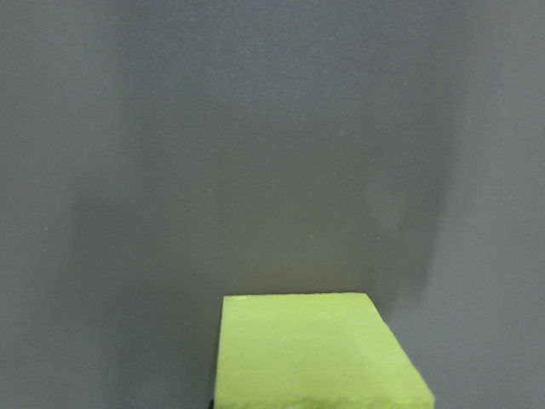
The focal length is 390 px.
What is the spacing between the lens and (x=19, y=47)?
0.138 metres

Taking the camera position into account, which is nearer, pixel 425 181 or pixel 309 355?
pixel 309 355

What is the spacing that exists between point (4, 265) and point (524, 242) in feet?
0.714

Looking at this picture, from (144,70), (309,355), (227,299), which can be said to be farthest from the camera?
(227,299)

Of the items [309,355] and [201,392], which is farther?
[201,392]

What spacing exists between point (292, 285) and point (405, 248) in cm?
5.1

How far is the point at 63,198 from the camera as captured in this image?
0.150 meters

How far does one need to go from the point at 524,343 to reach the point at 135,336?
178 mm

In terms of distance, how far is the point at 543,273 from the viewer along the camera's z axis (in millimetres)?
178

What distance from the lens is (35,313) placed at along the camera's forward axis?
160 millimetres

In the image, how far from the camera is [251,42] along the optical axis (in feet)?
0.473

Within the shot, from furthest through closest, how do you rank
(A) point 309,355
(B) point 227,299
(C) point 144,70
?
1. (B) point 227,299
2. (C) point 144,70
3. (A) point 309,355

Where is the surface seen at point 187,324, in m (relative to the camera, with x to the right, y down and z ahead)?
(-0.036, 0.052, 0.168)

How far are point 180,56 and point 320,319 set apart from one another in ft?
0.360

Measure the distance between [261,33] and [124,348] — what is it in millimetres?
140

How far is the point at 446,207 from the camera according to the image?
0.544ft

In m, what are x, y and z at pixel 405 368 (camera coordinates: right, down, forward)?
(0.040, 0.049, 0.116)

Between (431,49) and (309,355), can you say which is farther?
(431,49)

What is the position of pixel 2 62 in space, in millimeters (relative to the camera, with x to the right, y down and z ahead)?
(-95, -50, 138)

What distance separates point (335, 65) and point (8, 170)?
12.9 cm

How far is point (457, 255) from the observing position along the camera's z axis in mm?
171

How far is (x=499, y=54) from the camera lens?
6.03 inches

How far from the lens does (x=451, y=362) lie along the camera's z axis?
18.4cm
